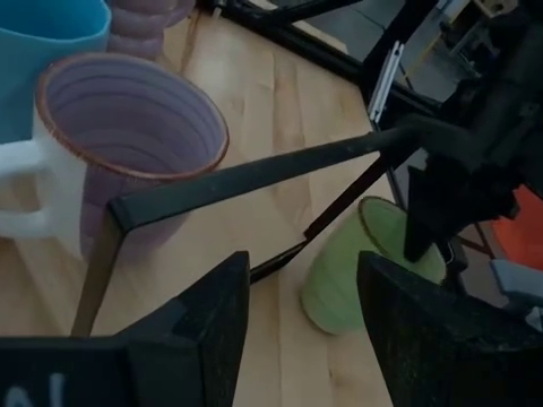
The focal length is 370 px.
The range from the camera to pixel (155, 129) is 0.21m.
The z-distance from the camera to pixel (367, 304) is 0.10m.
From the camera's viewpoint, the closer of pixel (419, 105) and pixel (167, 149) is pixel (167, 149).
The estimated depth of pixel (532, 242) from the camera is 2.52m.
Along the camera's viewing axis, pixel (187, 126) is 0.21m out.
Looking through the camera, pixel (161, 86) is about 0.20m away.
